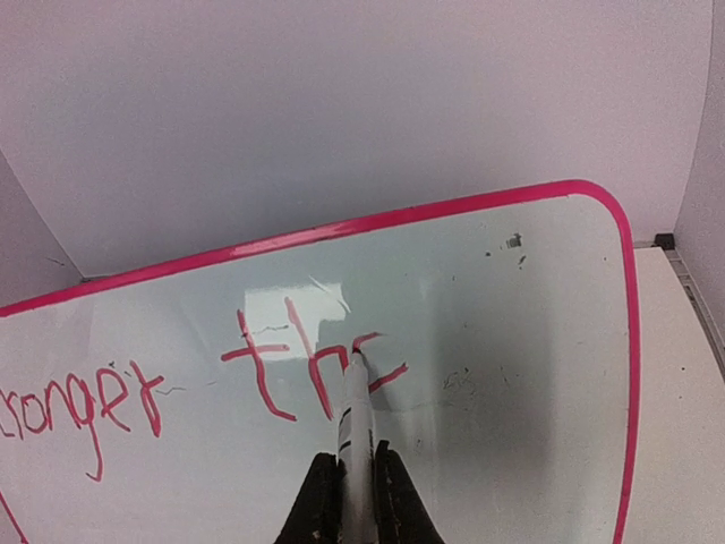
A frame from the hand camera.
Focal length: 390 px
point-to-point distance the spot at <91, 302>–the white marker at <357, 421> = 13.7 centimeters.
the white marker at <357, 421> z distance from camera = 10.4 centimeters.
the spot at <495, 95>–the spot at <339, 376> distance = 36.4 centimeters.
